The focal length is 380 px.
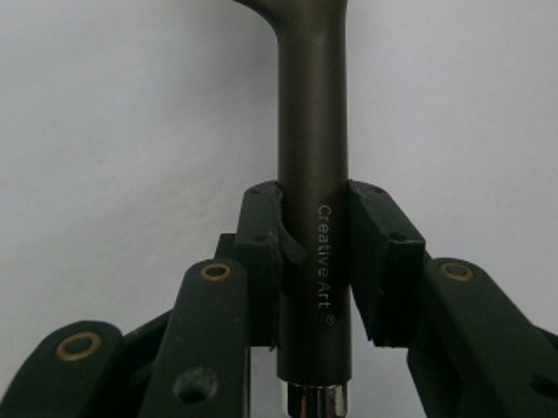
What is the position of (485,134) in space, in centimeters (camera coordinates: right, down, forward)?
(9.3, -3.3, 17.0)

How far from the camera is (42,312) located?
134mm

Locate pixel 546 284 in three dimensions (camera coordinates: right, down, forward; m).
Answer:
(0.116, 0.033, 0.164)

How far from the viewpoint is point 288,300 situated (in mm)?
95

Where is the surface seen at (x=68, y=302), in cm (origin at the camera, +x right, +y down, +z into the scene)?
(-7.7, 3.4, 13.6)

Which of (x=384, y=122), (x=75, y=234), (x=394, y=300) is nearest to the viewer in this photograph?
(x=394, y=300)

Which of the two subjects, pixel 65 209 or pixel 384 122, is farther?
pixel 384 122

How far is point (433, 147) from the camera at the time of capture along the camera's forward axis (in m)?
0.166

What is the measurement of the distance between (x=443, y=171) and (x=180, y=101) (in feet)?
0.379

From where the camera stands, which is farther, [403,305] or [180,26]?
[180,26]

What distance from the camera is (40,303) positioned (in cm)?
13.5

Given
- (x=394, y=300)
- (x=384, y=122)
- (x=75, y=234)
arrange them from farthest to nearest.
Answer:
(x=384, y=122), (x=75, y=234), (x=394, y=300)

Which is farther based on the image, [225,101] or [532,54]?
[532,54]

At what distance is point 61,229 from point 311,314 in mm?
102

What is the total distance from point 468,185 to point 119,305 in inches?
5.96

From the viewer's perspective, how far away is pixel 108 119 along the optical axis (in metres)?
0.148

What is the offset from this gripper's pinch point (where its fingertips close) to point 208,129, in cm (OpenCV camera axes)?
(-3.7, -3.4, 4.1)

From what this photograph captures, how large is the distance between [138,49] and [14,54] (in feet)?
0.154

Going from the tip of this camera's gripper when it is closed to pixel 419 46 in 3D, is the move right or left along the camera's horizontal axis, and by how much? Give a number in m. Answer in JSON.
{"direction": "right", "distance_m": 0.055}

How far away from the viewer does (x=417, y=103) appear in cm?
16.8

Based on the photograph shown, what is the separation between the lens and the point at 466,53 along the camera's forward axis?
175 millimetres

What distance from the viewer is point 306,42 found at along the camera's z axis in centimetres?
9.6

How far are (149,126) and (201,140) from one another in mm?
21

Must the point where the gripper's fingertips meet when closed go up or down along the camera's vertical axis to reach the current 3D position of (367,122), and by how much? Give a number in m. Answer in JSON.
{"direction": "up", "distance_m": 0.039}

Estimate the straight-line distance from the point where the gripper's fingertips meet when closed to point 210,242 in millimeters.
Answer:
51

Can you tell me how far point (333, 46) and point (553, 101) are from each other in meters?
0.141

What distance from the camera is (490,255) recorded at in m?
0.163
